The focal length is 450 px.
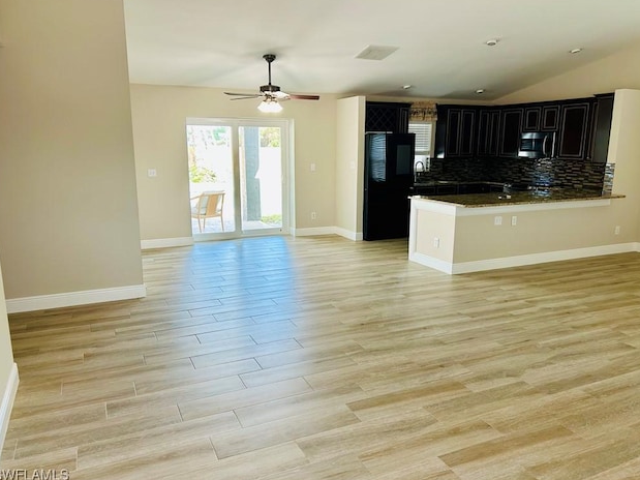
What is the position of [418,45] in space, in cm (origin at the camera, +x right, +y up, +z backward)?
(119, 236, -546)

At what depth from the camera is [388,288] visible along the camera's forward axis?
4807 mm

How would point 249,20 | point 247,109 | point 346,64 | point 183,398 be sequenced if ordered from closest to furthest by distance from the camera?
point 183,398 < point 249,20 < point 346,64 < point 247,109

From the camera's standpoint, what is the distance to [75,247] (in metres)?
4.17

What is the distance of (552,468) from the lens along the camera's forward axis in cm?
208

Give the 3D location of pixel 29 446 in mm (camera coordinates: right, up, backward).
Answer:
(-1434, -1018, -2218)

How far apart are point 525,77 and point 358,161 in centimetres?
300

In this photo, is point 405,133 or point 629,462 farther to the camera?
point 405,133

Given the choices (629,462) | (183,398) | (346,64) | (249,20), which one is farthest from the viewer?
(346,64)

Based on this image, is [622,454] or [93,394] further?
[93,394]

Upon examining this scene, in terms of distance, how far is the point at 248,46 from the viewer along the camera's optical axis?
511 centimetres

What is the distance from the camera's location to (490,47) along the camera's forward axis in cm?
574

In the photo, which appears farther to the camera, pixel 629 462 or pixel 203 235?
pixel 203 235

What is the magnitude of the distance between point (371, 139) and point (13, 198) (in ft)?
16.2

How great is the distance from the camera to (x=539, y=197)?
5.92 m

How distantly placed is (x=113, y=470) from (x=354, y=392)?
1341 millimetres

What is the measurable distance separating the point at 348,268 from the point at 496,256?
1.84 meters

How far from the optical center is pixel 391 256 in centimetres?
628

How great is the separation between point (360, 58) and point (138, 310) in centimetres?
407

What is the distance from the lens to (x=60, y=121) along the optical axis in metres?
3.96

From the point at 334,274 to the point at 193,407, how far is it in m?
2.95

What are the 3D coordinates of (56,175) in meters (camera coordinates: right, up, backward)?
(-2.35, 0.58, -4.02)

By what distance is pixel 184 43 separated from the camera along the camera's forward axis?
4983 mm
